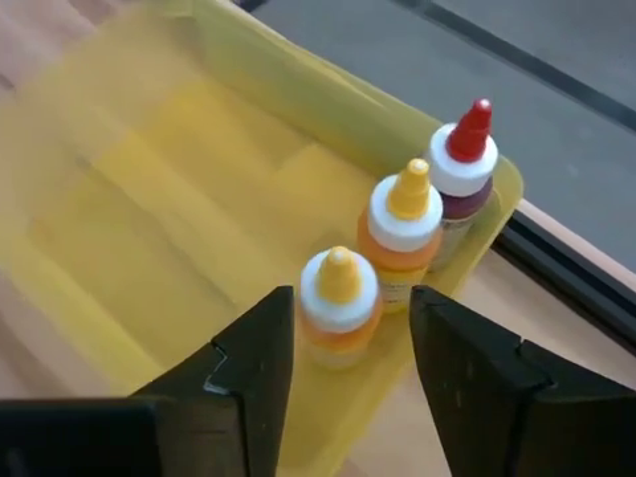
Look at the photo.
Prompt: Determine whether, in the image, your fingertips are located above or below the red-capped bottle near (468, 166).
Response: Below

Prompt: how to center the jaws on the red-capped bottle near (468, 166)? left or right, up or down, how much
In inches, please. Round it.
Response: right: 2, up: 1

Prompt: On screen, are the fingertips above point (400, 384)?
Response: Yes

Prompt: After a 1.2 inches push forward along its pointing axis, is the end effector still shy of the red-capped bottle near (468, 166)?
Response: Yes

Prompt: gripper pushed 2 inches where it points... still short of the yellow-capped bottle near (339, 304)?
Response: No

